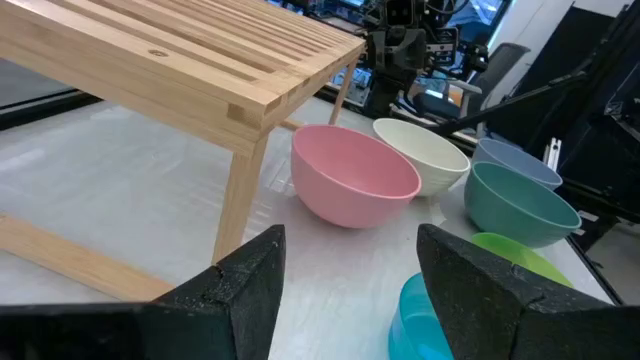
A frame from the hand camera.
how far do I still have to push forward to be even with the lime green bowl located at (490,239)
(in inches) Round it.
~9 in.
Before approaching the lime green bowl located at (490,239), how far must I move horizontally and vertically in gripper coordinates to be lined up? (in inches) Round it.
Right 7 in, then down 5 in.
